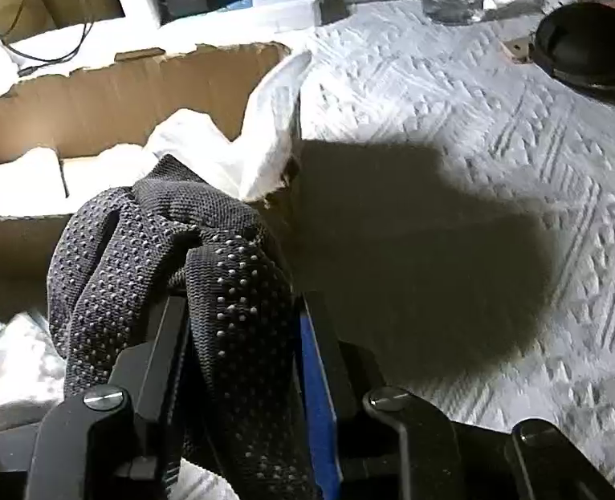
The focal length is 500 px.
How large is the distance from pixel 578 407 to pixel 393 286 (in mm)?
107

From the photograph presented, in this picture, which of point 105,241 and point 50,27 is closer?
point 105,241

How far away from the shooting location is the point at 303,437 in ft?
0.379

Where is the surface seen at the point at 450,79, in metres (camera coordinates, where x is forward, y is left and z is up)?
(0.335, -0.107, 0.120)

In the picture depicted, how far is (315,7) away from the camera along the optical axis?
40.1 centimetres

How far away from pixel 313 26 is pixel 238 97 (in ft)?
0.549

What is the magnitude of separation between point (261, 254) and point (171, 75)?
20.3 cm

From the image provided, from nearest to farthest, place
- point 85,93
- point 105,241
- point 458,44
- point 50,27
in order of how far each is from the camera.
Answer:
point 105,241 < point 85,93 < point 458,44 < point 50,27

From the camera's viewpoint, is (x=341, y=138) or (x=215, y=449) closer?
(x=215, y=449)

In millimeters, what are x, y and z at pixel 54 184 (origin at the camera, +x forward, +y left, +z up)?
(306, 173, 41)

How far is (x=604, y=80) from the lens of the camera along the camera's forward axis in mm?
276

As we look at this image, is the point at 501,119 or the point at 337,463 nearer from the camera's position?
the point at 337,463

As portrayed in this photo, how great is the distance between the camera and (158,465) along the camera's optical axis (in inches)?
2.89

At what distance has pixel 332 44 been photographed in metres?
0.386

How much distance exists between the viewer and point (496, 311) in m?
0.219

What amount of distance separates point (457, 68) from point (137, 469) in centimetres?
34.8

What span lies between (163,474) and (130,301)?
57mm

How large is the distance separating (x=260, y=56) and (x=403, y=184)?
0.111 m

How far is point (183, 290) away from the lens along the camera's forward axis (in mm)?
120

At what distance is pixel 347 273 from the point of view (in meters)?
0.244

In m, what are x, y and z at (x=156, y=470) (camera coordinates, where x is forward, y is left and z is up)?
(0.072, 0.023, -0.037)

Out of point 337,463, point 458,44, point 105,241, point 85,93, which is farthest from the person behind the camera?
point 458,44

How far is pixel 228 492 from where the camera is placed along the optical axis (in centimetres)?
18.2
